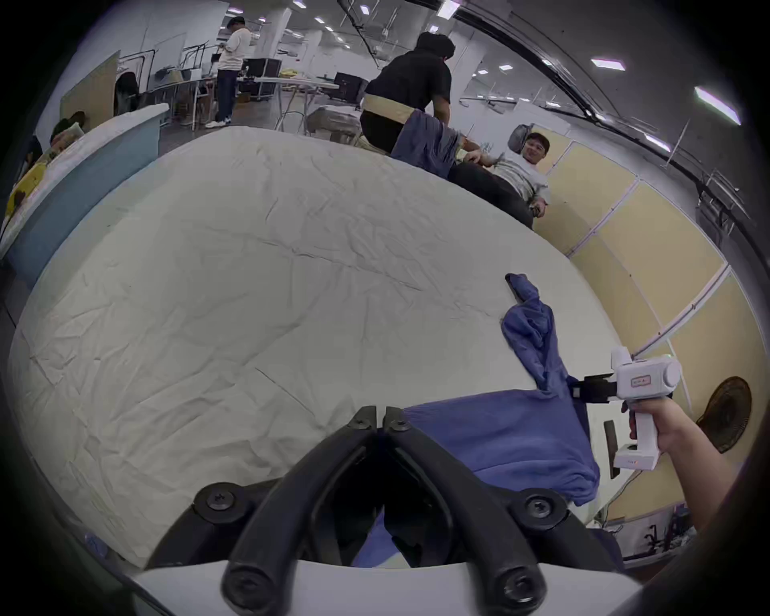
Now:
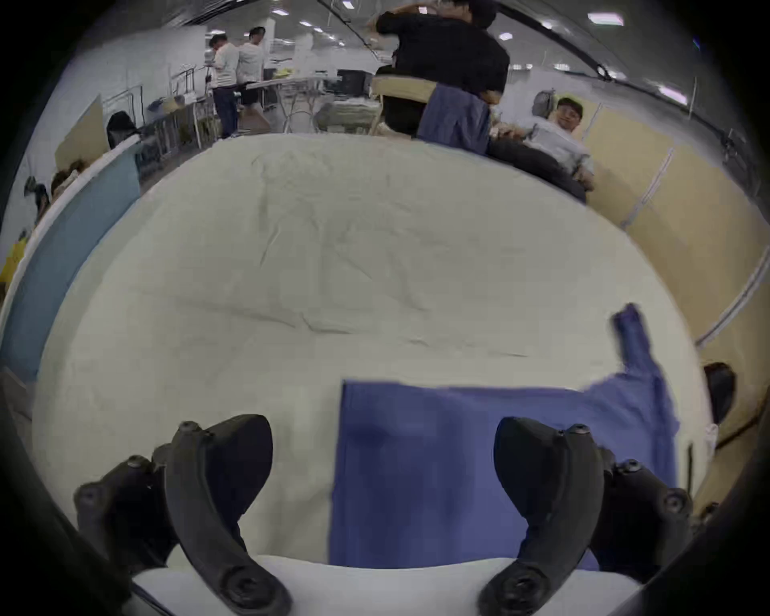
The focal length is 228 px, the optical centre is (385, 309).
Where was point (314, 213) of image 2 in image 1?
[302, 196]
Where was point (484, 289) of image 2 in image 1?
[396, 251]
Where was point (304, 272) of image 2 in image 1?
[293, 225]
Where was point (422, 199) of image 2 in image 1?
[373, 200]
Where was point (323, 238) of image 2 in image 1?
[306, 211]
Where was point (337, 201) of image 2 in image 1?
[317, 192]
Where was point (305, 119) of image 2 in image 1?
[298, 119]
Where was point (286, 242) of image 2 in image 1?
[283, 209]
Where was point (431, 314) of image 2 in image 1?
[361, 255]
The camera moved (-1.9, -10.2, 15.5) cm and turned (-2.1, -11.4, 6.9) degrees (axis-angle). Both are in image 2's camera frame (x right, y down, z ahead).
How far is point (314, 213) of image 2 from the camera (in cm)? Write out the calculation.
In image 1: (302, 196)
Lens distortion: too large to triangulate
Estimated depth: about 27.5 cm
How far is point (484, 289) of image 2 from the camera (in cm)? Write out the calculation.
In image 1: (396, 251)
Lens distortion: small
Corrected for the turn = (396, 251) rotated by (2.1, 11.4, -6.9) degrees = (435, 237)
Disparity in y = 237 - 289 = -52 px
Pixels from centre = 237 - 309 = -72 px
Depth = (focal length * move down - pixels from centre * move ahead) / disparity = (228 * (-10.2) - (-72) * 15.5) / (-52) = (-2325.6 - (-1116)) / (-52) = -1209.6 / (-52) = 23.3 cm
